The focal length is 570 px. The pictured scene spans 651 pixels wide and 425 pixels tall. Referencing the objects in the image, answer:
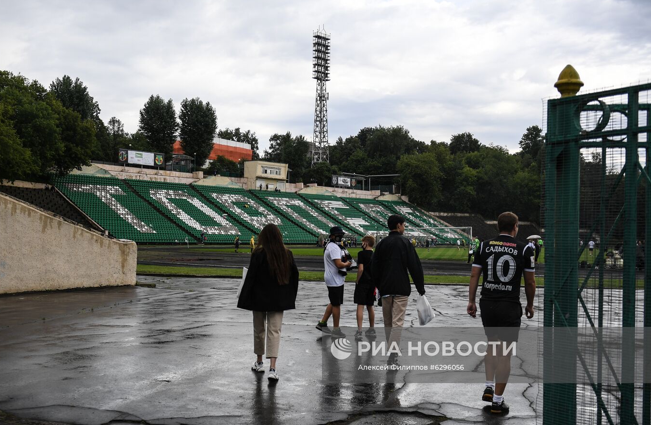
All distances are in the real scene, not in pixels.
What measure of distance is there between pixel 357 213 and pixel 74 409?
68835 millimetres

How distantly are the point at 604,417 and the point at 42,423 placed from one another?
450 cm

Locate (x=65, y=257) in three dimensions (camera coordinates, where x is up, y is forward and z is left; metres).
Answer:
(-1.24, 15.48, 7.12)

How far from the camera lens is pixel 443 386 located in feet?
20.8

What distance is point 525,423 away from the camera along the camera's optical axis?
5127 mm

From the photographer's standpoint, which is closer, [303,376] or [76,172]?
[303,376]

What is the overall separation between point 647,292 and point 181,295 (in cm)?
1289

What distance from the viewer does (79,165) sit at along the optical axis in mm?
51807

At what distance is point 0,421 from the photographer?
4.80m

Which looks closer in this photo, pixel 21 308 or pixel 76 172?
pixel 21 308

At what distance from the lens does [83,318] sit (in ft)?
34.7

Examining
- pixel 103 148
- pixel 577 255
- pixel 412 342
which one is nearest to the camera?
pixel 577 255

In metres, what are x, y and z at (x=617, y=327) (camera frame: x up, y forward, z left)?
(-0.80, 3.95, -2.03)

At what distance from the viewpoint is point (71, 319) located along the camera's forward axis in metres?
10.4

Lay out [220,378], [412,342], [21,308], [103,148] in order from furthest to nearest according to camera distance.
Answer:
[103,148] → [21,308] → [412,342] → [220,378]

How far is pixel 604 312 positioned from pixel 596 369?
419 mm

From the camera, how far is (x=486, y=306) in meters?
5.57

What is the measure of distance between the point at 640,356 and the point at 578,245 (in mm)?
831

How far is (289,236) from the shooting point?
58.6 meters

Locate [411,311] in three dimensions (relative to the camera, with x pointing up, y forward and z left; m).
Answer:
(-2.24, 12.87, -1.96)

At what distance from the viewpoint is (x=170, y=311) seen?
11965mm

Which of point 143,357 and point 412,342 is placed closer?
point 143,357

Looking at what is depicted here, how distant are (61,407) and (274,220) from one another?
56.9 meters
